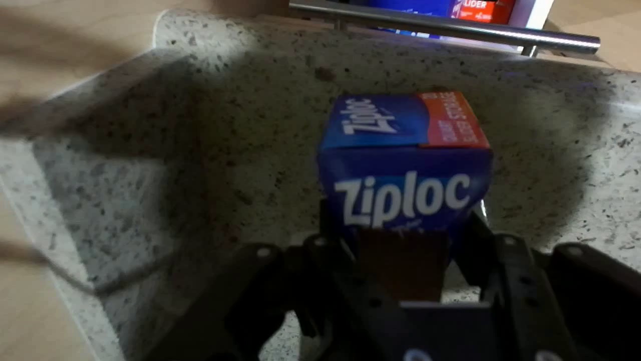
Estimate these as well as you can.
[request] is the Ziploc box over 10 cm wide
Return JSON.
[reply] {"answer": false}
[request] I'd like the distance from the camera to the Ziploc box. [cm] Return JSON.
[reply] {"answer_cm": 12.4}
